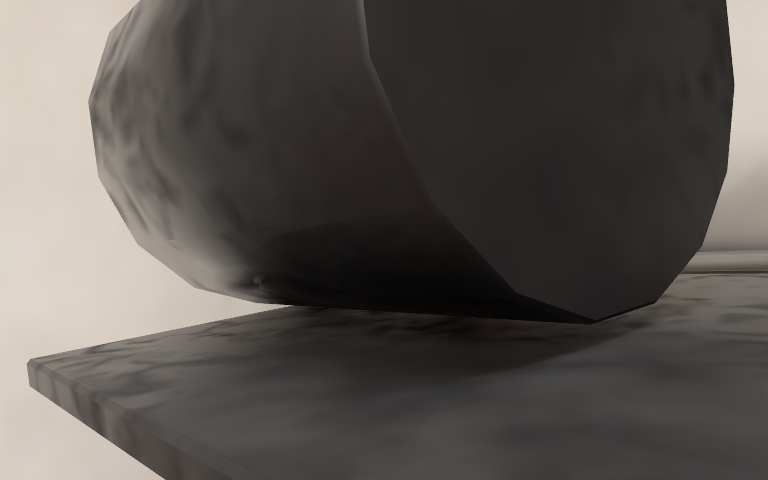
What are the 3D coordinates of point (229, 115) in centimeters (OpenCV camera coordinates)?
(-5.0, -4.0, 20.9)

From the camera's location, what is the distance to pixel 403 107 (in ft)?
0.519

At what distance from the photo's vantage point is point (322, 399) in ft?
0.591

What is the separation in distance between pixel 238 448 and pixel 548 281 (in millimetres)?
98

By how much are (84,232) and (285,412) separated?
0.548 m

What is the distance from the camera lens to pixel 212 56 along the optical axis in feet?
0.701

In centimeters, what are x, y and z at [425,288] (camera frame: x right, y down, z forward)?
(1.3, 1.5, 20.5)

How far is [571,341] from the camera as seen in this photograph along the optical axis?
215mm

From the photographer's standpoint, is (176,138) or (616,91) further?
(176,138)

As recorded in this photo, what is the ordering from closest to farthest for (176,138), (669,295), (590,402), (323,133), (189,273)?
1. (590,402)
2. (323,133)
3. (176,138)
4. (669,295)
5. (189,273)

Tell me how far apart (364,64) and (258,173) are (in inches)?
2.90

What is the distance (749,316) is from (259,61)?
0.181 metres

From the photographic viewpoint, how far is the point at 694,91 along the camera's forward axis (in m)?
0.250

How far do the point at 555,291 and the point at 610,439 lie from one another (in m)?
0.069

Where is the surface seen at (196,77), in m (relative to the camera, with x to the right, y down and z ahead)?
(-0.065, -0.056, 0.225)

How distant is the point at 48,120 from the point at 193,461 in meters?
0.579

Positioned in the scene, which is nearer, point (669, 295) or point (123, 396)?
point (123, 396)

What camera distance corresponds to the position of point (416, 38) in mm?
162

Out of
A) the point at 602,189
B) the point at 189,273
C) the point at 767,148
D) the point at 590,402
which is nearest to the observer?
the point at 590,402

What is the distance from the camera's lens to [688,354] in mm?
182

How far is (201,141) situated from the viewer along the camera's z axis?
0.231m

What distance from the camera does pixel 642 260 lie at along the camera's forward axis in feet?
0.727

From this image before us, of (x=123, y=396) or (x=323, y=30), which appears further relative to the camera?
(x=123, y=396)
